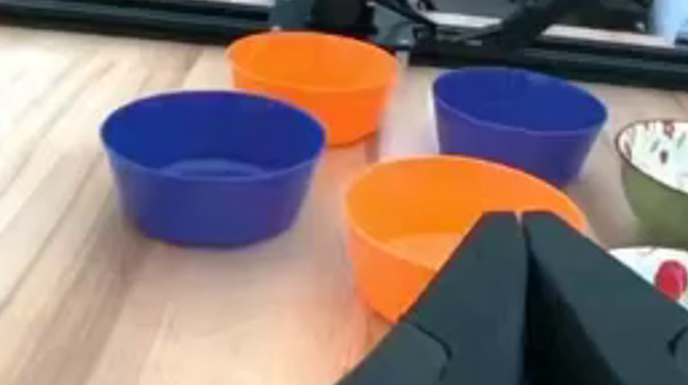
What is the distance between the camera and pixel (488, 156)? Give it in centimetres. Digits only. 54.4
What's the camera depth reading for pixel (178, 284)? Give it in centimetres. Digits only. 43.8
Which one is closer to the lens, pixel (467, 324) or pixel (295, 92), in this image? pixel (467, 324)
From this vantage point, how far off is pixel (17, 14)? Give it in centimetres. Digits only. 76.4
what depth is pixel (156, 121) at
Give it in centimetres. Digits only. 51.6
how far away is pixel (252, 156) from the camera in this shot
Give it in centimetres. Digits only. 53.6
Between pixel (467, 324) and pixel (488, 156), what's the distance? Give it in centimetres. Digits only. 47.8
